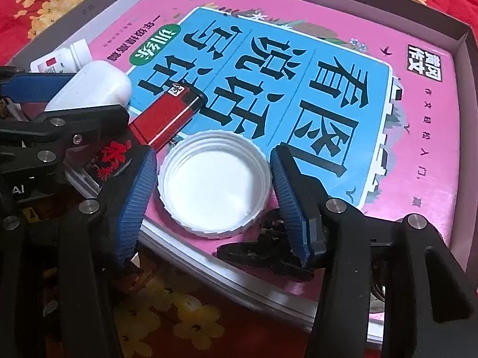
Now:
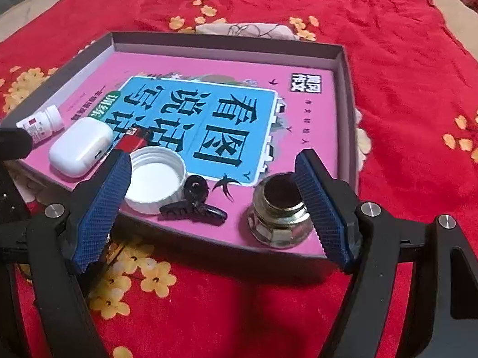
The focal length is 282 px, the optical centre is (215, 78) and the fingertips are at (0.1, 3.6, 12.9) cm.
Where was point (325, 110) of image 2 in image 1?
[447, 108]
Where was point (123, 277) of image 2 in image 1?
[150, 313]
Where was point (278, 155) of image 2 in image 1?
[393, 167]
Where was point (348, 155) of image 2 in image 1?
out of view
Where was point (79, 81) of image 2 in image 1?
[126, 7]
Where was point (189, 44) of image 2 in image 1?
out of view
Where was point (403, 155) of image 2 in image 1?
out of view
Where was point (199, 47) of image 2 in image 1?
out of view
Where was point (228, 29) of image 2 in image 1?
out of view
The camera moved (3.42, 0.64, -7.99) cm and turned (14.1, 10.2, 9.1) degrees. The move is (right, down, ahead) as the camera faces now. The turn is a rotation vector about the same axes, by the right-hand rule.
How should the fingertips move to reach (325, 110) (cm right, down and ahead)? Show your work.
Match in image 1: (447, 108)
Lens distortion: too large to triangulate
Depth by eye ≈ 24.1 cm
Right of the camera ≈ 10.0 cm
Down from the camera ≈ 2.8 cm
From the fingertips = (right, down, depth) - fingertips = (10.0, 2.8, 24.1) - (0.1, 3.6, 12.9) = (9.9, -0.8, 11.2) cm
Between the fingers? no
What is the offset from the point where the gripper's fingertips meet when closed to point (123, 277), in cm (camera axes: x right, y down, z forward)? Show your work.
Match in image 1: (150, 313)
Lens distortion: too large to triangulate
Depth by eye ≈ 14.0 cm
Right of the camera ≈ -5.8 cm
Down from the camera ≈ 12.7 cm
From the fingertips = (right, down, depth) - fingertips = (-5.8, 12.7, 14.0) - (0.1, 3.6, 12.9) = (-5.9, 9.1, 1.1) cm
Between the fingers? no
